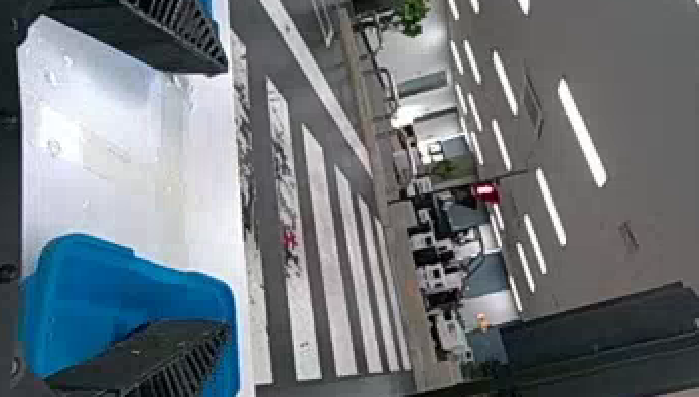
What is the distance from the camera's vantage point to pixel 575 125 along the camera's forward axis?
4.414 metres

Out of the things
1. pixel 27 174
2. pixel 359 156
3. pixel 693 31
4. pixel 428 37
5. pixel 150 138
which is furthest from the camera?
pixel 428 37

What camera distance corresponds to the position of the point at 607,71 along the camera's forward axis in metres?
3.510

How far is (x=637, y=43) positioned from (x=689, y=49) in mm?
587

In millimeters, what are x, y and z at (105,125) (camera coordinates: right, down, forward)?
(-274, -82, 516)

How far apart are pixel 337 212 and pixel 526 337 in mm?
3031

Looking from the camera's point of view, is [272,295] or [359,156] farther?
[359,156]

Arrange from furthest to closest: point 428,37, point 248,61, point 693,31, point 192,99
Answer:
point 428,37 → point 248,61 → point 693,31 → point 192,99

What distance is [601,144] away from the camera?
13.154ft

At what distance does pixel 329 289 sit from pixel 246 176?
1358mm

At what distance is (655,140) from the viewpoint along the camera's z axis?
3037 millimetres

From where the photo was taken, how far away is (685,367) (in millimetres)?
1403

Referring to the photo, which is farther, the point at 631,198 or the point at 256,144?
the point at 631,198

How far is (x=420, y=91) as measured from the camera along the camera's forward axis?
7644mm

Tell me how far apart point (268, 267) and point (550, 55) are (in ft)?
13.124

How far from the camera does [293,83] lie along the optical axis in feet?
13.842

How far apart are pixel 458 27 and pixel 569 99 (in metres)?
3.203

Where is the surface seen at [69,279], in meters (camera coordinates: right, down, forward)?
(-0.230, 0.067, 0.381)

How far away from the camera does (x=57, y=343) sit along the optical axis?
0.398 meters

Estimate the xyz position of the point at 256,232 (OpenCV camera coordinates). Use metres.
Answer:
(-0.530, 0.198, 2.594)

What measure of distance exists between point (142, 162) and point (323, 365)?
2.757 metres

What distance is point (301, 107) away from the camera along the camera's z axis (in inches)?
167.67

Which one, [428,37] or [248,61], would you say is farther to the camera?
[428,37]
